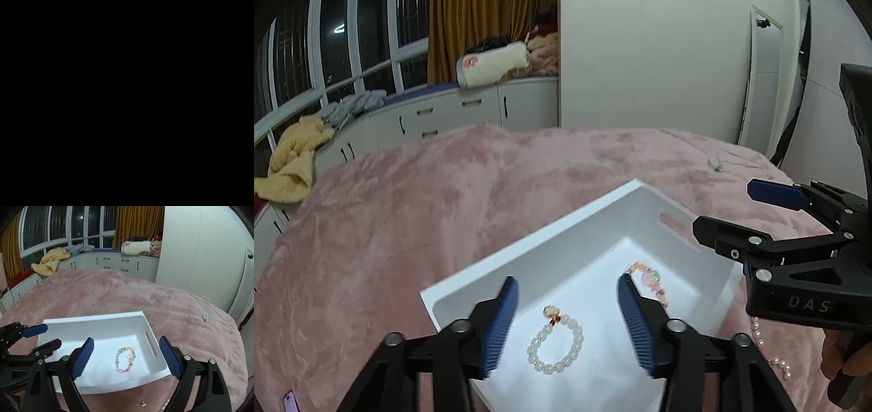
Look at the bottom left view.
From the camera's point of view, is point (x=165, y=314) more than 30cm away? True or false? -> True
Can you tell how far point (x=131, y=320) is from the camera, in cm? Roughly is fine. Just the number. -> 27
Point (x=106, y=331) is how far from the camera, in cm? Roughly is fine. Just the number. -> 27
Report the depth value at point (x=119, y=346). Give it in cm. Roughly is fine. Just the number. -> 29
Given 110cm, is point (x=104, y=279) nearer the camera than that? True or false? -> True
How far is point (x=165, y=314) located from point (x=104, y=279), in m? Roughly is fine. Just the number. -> 0.37
